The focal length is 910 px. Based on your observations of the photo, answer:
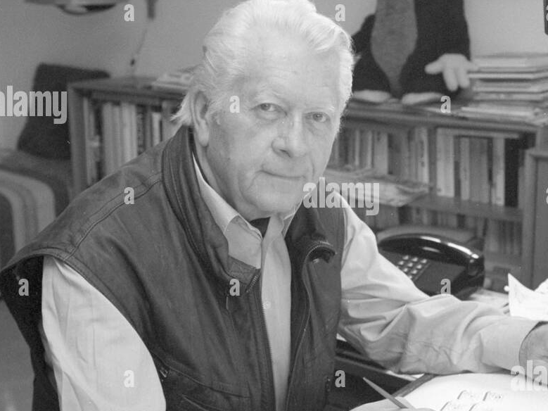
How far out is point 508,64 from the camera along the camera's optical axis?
106 inches

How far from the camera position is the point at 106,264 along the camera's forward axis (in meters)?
1.19

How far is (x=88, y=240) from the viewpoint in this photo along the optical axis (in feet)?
3.93

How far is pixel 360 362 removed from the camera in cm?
157

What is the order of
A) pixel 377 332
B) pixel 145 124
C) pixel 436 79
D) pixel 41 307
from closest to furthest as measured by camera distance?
pixel 41 307 < pixel 377 332 < pixel 436 79 < pixel 145 124

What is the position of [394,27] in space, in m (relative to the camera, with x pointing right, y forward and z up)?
(0.39, 2.97, 0.58)

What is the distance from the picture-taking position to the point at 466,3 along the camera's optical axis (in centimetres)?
309

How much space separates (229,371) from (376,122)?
1914 mm

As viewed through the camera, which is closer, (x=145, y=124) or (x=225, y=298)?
(x=225, y=298)

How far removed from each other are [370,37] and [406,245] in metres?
1.25

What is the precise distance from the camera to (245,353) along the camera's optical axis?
128 centimetres

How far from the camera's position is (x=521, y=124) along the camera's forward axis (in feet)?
8.65

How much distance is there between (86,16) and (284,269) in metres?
3.39

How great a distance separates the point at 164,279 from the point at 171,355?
0.11 metres

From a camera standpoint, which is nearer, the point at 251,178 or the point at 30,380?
the point at 251,178

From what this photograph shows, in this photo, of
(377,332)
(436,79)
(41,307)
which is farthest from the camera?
(436,79)

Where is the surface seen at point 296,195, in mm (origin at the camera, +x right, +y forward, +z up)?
(33, 1320, 15)

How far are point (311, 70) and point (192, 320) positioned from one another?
380 millimetres

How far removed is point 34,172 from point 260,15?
333cm

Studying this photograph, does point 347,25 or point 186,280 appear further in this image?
point 347,25

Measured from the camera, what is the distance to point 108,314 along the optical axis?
3.75ft

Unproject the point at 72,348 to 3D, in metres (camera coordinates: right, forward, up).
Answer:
(-0.24, 1.12, -0.17)

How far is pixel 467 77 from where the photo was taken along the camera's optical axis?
290cm
